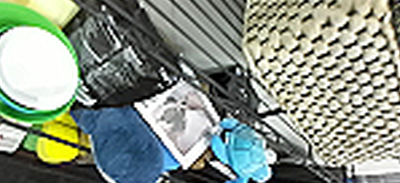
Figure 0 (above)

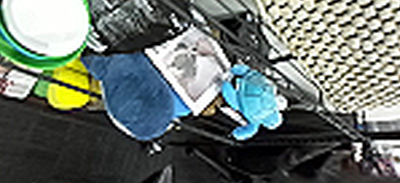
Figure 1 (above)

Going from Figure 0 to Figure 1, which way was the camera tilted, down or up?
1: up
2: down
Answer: 2
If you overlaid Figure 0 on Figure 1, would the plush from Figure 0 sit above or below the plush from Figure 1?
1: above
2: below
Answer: 2
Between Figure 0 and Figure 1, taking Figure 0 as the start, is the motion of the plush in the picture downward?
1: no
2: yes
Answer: 1
